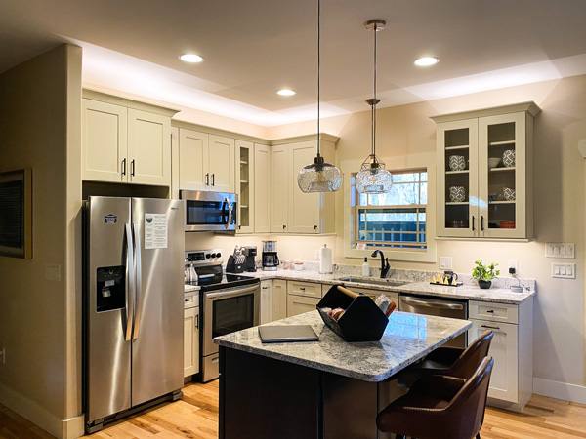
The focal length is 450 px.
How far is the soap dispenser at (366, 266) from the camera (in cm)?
465.6
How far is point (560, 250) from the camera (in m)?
3.77
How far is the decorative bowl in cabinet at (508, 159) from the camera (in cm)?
374.4
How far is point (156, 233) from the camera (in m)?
3.51
